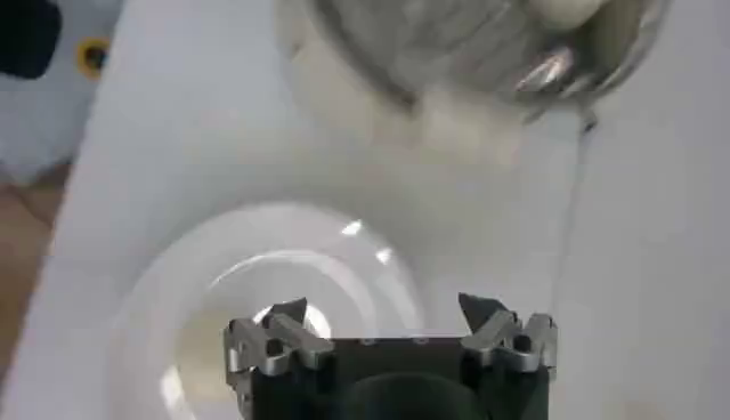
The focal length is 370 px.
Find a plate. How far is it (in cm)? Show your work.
Location: (227, 287)
Edges: (115, 371), (383, 241)
Size in the image = sqrt((383 - 115)^2 + (371 - 241)^2) = 298 px
Actual size: about 27.8 cm
Depth = focal length * actual size / size in the image = 370 * 27.8 / 298 = 34.5 cm
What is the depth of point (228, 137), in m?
0.379
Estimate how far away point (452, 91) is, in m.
0.236
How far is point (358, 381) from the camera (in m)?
0.113
